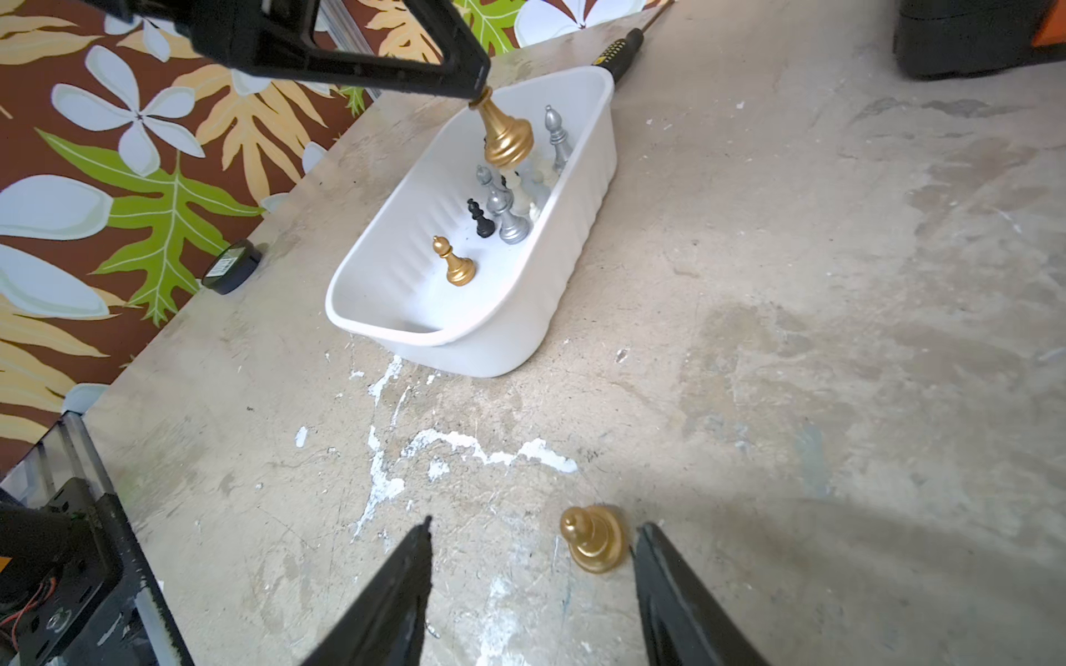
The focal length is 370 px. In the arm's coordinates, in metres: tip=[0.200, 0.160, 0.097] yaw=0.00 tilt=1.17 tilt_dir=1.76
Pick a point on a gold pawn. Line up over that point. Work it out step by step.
Gold pawn: pixel (594, 539)
Going straight down, the gripper lands at: (617, 589)
Gap right in the image ≈ -0.003 m
Gap up in the image ≈ 0.015 m
Image right, in the arm's axes = (cos(yaw), sin(yaw)) = (cos(0.00), sin(0.00)) = (1.000, 0.000)
Image up, in the arm's axes = (-sin(yaw), cos(yaw)) = (0.000, 1.000)
Move = gap right · image right + gap up · image up = -0.003 · (1.000, 0.000) + 0.015 · (0.000, 1.000) = (-0.003, 0.015) m
Target = tip + move = (0.200, 0.160) + (-0.003, 0.015) = (0.197, 0.175) m
Length of the move = √((-0.003)² + 0.015²) = 0.015 m
Lined up before the move (within 0.02 m)? 0.015 < 0.02, so yes
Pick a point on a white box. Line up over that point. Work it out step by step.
White box: pixel (519, 322)
Going straight down, the gripper lands at: (617, 589)
Gap right in the image ≈ -0.032 m
Gap up in the image ≈ 0.118 m
Image right, in the arm's axes = (cos(yaw), sin(yaw)) = (cos(0.00), sin(0.00)) = (1.000, 0.000)
Image up, in the arm's axes = (-sin(yaw), cos(yaw)) = (0.000, 1.000)
Move = gap right · image right + gap up · image up = -0.032 · (1.000, 0.000) + 0.118 · (0.000, 1.000) = (-0.032, 0.118) m
Target = tip + move = (0.200, 0.160) + (-0.032, 0.118) = (0.168, 0.278) m
Length of the move = √((-0.032)² + 0.118²) = 0.122 m
Lined up before the move (within 0.02 m)? 0.122 ≥ 0.02, so no
